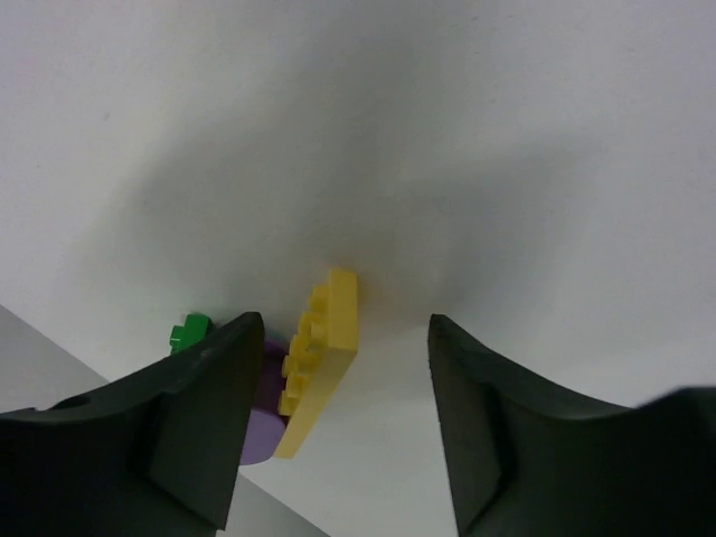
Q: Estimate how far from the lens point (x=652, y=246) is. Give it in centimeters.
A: 11.8 cm
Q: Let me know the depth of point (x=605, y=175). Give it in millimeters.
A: 109 mm
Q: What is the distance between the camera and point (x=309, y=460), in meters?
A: 0.281 m
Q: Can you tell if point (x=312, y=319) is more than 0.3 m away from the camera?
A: nope
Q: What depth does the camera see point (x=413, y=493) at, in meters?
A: 0.270 m
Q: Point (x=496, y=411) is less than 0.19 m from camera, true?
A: yep
